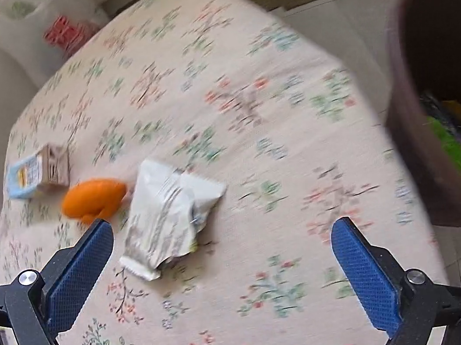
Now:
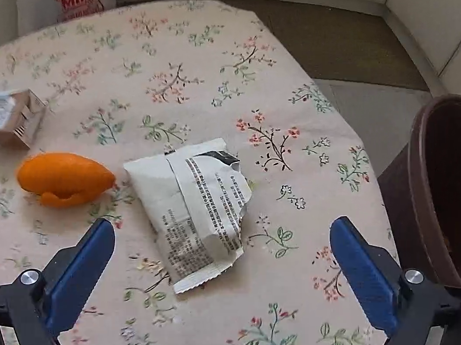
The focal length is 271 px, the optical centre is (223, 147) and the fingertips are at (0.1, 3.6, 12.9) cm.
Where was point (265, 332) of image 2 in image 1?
[274, 284]
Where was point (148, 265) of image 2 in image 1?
[167, 246]
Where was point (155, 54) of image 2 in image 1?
[131, 64]
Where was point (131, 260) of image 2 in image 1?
[154, 246]
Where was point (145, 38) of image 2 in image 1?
[120, 53]
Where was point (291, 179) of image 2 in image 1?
[267, 131]
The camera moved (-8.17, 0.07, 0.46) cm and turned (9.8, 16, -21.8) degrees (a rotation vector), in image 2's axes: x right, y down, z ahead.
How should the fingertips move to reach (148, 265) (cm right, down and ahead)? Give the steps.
Match in image 1: (167, 246)
Lens distortion: significant, but it mostly cancels in the depth
With the camera's turn undone = (167, 246) rotated by (-9.8, -16, 21.8) degrees = (22, 268)
Shift in x = 22 − 148 = -126 px
Pixels from centre = 22 − 223 = -201 px
Depth = (focal length × move right − pixels from centre × move ahead) ÷ shift = (271 × (-8.17) − (-201) × 0.46) ÷ (-126) = (-2214.07 − (-92.46)) ÷ (-126) = -2121.61 ÷ (-126) = 16.8 cm
Right of the camera ≈ -5.1 cm
Down from the camera ≈ 8.1 cm
Offset = (right, down, depth) − fingertips = (-5.1, 8.1, 16.8) − (0.1, 3.6, 12.9) = (-5.2, 4.5, 3.9) cm
Between the fingers? no
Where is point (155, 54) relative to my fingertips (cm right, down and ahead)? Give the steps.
Match in image 1: (131, 64)
Lens distortion: significant, but it mostly cancels in the depth
With the camera's turn undone = (131, 64) rotated by (-9.8, -16, 21.8) degrees = (79, 60)
Shift in x = 79 − 155 = -76 px
Pixels from centre = 79 − 223 = -144 px
Depth = (focal length × move right − pixels from centre × move ahead) ÷ shift = (271 × (-8.17) − (-144) × 0.46) ÷ (-76) = (-2214.07 − (-66.24)) ÷ (-76) = -2147.83 ÷ (-76) = 28.3 cm
Right of the camera ≈ -7.6 cm
Down from the camera ≈ -10.3 cm
Offset = (right, down, depth) − fingertips = (-7.6, -10.3, 28.3) − (0.1, 3.6, 12.9) = (-7.7, -13.9, 15.4) cm
Between the fingers? no
